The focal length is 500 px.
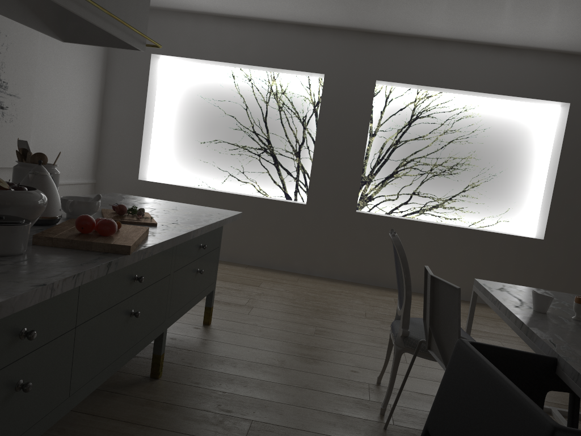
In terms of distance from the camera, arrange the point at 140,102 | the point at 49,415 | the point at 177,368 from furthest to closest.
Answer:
the point at 140,102, the point at 177,368, the point at 49,415

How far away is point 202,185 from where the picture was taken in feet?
18.0

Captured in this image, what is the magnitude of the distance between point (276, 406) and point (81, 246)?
1.17 m

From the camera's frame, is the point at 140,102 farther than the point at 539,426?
Yes

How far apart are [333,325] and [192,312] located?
967 millimetres

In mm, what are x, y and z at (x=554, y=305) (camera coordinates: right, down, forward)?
(1240, 413, 2368)

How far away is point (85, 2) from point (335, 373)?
206cm

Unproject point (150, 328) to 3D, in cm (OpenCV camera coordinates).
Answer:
(-59, 47, 213)

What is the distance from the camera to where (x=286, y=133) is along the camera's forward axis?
5308 mm

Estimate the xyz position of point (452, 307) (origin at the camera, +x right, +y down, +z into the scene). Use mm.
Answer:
(564, 311, 1752)

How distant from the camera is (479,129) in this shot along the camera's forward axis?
506cm

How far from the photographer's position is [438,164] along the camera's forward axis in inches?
203

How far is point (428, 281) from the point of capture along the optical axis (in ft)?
6.65

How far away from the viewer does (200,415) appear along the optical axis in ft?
6.78

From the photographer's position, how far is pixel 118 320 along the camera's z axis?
1799 millimetres

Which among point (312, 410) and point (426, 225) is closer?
point (312, 410)

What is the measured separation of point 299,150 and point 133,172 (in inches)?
67.9

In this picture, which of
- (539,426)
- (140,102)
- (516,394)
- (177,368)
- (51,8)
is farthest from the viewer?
(140,102)

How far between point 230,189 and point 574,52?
351 centimetres

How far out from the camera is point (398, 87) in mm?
5123

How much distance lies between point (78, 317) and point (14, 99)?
2.90 meters

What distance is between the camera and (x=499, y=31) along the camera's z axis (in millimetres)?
4159
